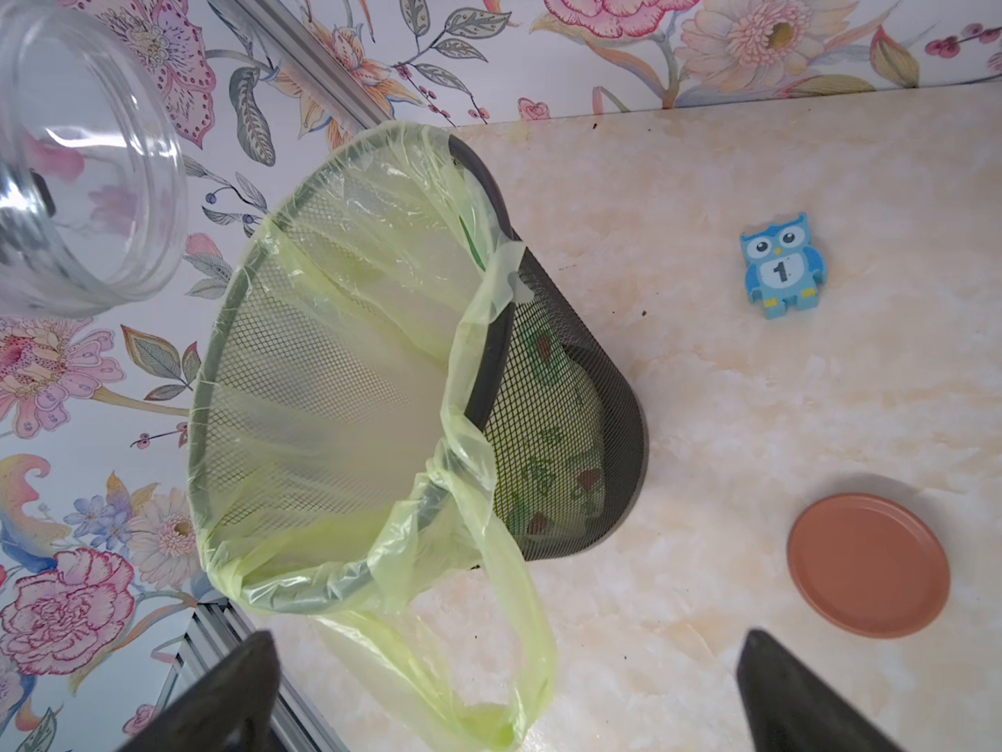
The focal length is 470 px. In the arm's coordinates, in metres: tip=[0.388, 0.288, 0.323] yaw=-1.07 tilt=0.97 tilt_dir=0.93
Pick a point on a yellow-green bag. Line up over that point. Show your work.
Yellow-green bag: at (375, 237)
Where the gripper would land: (730, 621)
Gap right in the image ~ -0.143 m
Gap up in the image ~ 0.213 m
Image right, in the arm's axes = (cos(yaw), sin(yaw)) = (cos(-1.07), sin(-1.07)) = (0.480, -0.877)
Image up, in the arm's axes = (-sin(yaw), cos(yaw)) = (0.877, 0.480)
Move = gap right * image right + gap up * image up = -0.143 * (0.480, -0.877) + 0.213 * (0.877, 0.480) = (0.118, 0.228) m
Goal = tip + move = (0.388, 0.288) + (0.118, 0.228) = (0.506, 0.516) m
Length of the move = sqrt(0.118**2 + 0.228**2) = 0.257 m
Lined up before moving (within 0.02 m)? 0.257 >= 0.02, so no
